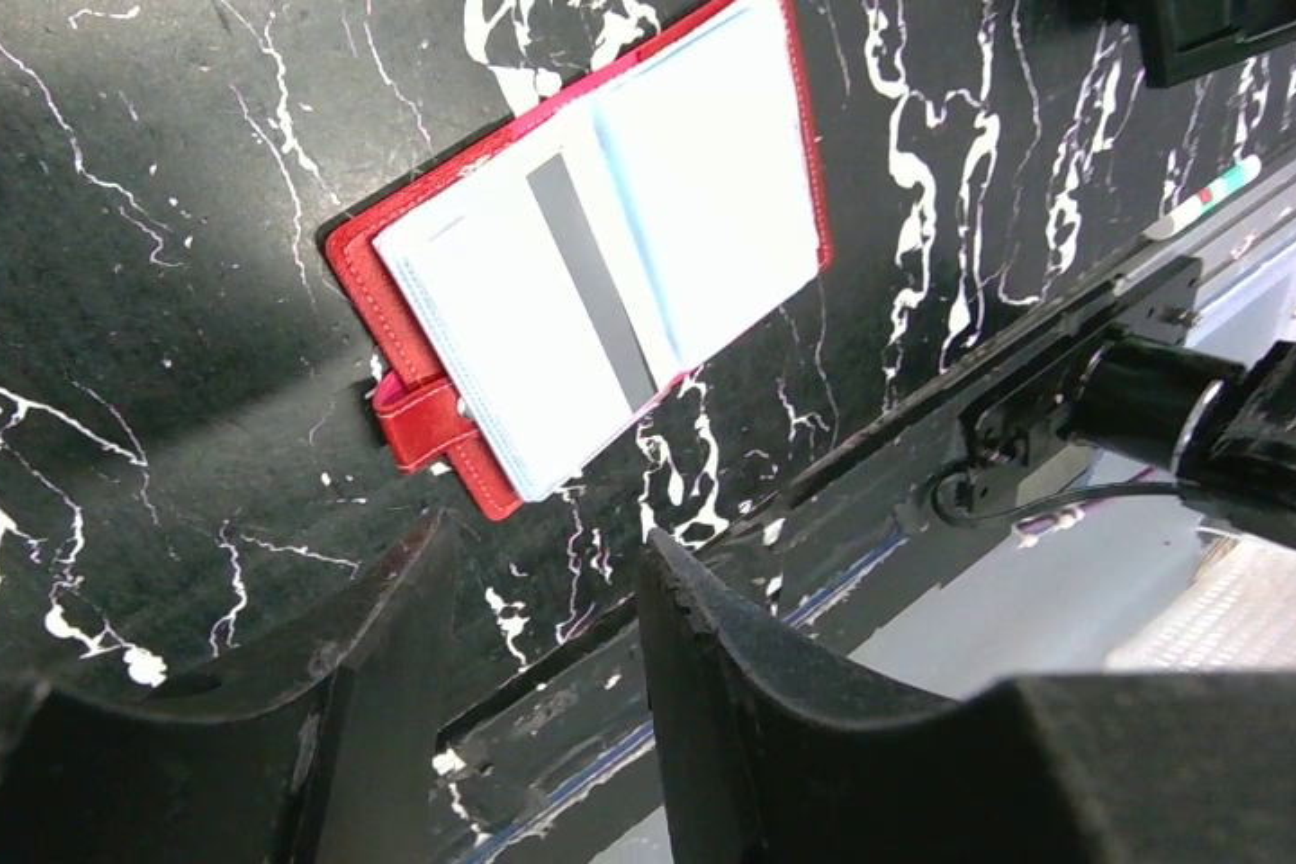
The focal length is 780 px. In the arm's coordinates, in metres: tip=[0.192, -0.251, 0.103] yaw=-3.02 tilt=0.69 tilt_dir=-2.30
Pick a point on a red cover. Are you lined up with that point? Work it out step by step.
Red cover: pixel (416, 400)
Going straight down, the gripper lands at: (394, 401)
Error right in the image ≈ 0.007 m
Error up in the image ≈ -0.002 m
Image right, in the arm's axes = (cos(yaw), sin(yaw)) = (cos(-3.02), sin(-3.02)) = (-0.993, -0.121)
Image up, in the arm's axes = (-sin(yaw), cos(yaw)) = (0.121, -0.993)
Move = error right × image right + error up × image up = 0.007 × (-0.993, -0.121) + (-0.002) × (0.121, -0.993) = (-0.007, 0.001) m
Goal = tip + move = (0.192, -0.251) + (-0.007, 0.001) = (0.185, -0.250) m
Distance to move = √((-0.007)² + 0.001²) = 0.007 m
Lined up (within 0.02 m)? 0.007 < 0.02, so yes
